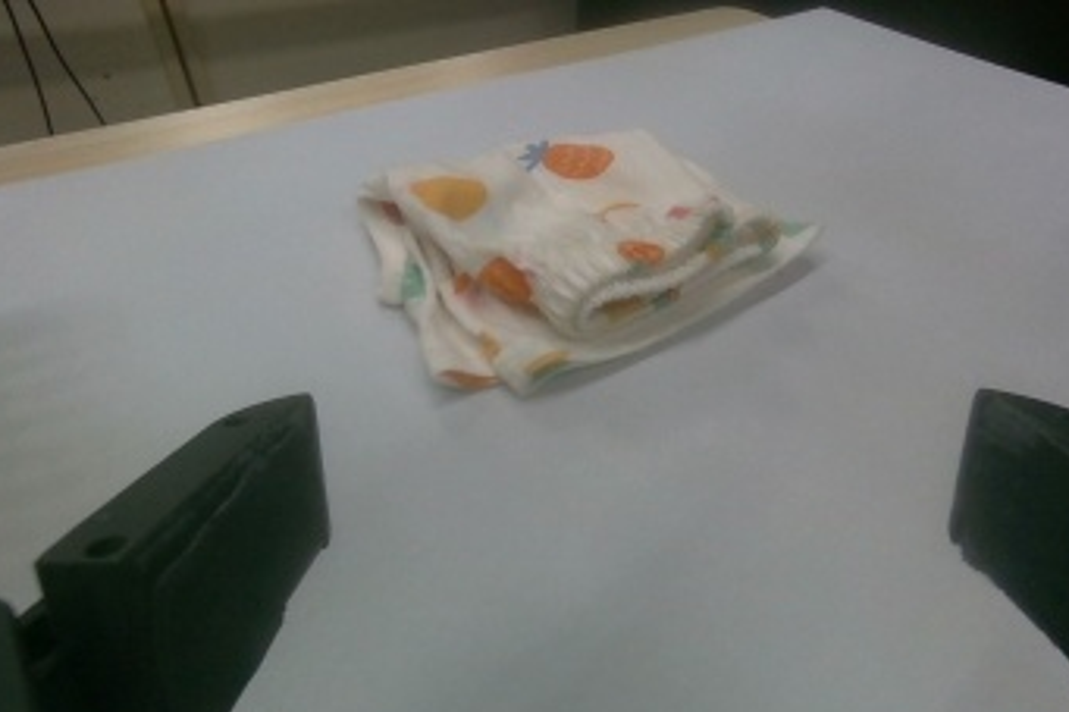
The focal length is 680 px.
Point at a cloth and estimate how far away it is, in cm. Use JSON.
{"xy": [568, 243], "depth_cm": 24.0}
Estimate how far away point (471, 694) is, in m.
0.155
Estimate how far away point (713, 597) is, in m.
0.176
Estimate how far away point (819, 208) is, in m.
0.326
